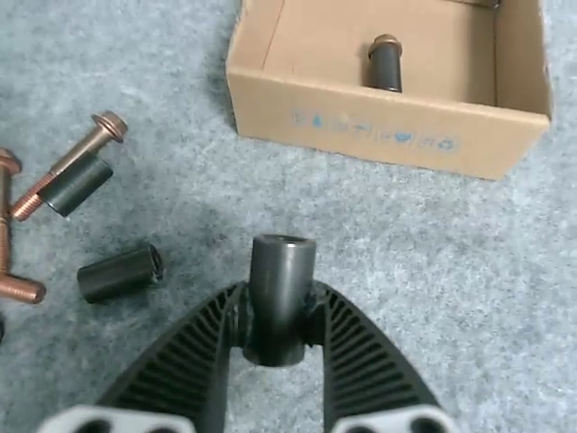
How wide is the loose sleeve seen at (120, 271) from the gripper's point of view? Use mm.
~18 millimetres
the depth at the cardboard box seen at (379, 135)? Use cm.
~20.8 centimetres
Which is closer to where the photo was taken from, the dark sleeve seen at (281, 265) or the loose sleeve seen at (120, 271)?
the dark sleeve
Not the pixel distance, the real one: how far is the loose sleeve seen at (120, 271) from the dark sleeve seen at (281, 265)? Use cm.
~10.3 centimetres
